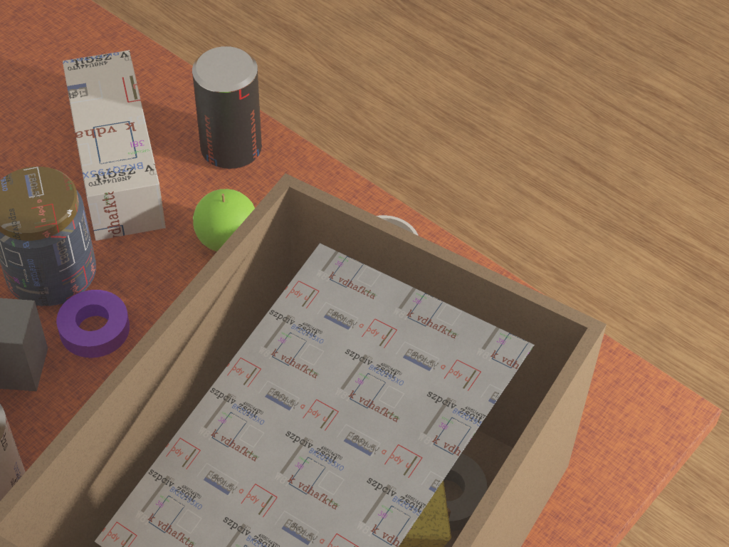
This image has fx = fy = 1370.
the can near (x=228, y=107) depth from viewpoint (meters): 1.38
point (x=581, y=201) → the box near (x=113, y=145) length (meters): 1.25
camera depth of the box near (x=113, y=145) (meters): 1.39
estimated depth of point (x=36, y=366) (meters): 1.28
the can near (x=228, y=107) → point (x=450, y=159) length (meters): 1.16
